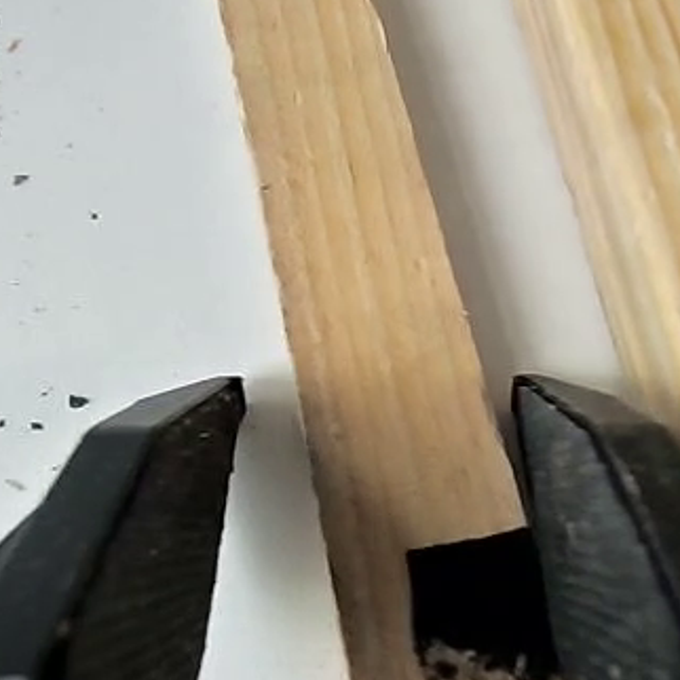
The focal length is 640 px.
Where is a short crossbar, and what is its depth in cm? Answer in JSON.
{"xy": [317, 119], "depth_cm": 11.1}
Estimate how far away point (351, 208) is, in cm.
10.6
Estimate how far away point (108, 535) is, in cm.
6.2
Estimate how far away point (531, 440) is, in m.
0.095
